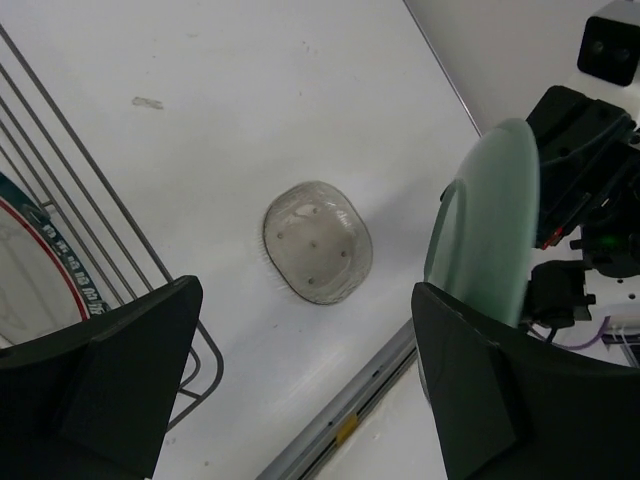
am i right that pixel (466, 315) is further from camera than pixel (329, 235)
no

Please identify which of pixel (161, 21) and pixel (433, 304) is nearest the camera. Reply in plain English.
Pixel (433, 304).

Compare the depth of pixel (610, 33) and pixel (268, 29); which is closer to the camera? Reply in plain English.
It's pixel (610, 33).

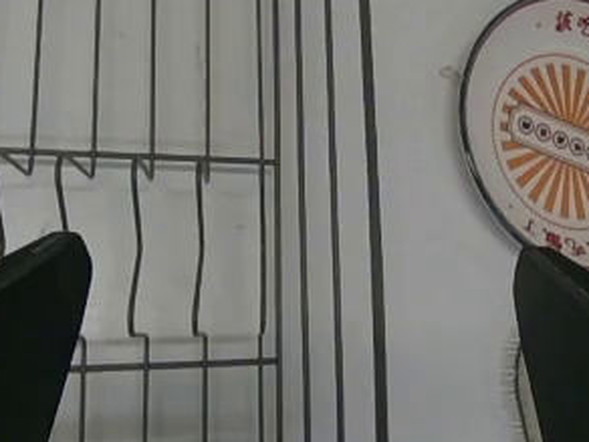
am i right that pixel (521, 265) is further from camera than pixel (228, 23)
no

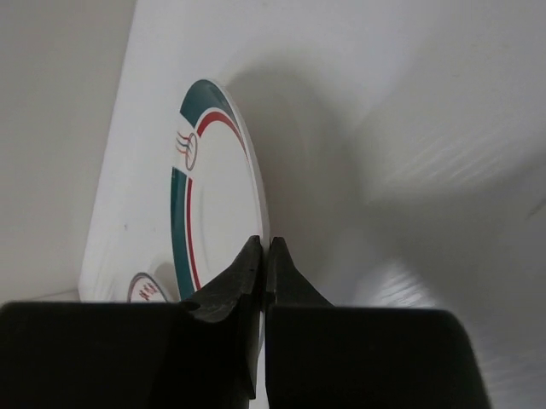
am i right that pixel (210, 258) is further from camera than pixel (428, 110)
yes

